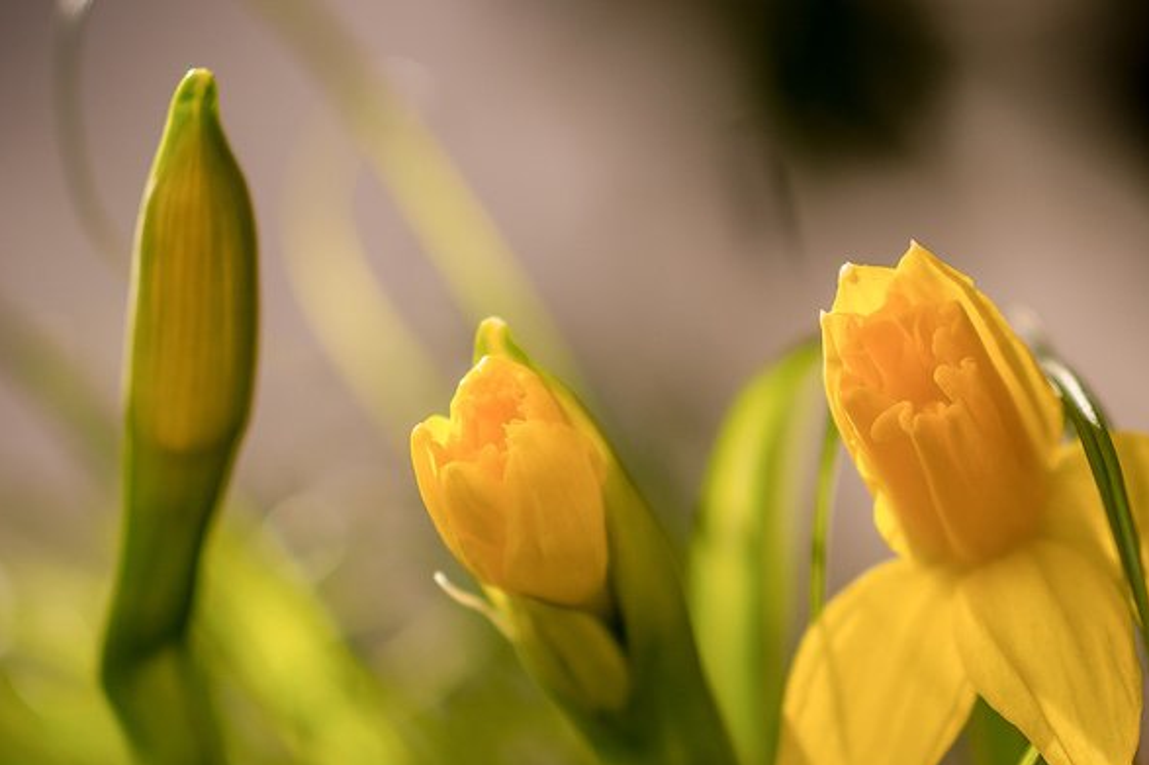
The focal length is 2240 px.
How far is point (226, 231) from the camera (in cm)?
16.7
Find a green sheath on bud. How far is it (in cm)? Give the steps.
Pixel: (181, 368)
Opposite edges: (151, 644), (210, 75)
Size in pixels = √((210 − 151)² + (644 − 75)²) = 572 px
Physical size ≈ 4.4 cm
Distance = focal length × physical size / size in pixels = 2240 × 4.4 / 572 = 17.2 cm
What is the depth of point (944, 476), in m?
0.16
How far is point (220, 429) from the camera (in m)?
0.18
